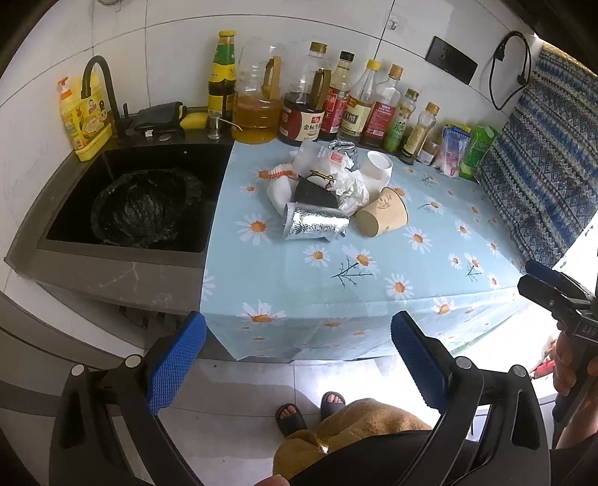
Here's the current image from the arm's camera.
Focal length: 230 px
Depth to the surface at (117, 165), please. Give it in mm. 464 mm
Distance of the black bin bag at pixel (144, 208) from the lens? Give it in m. 0.515 m
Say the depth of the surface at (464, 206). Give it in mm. 545 mm
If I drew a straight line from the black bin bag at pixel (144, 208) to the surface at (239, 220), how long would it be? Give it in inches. 14.3 in
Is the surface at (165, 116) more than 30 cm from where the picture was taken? yes
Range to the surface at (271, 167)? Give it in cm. 45.5 cm
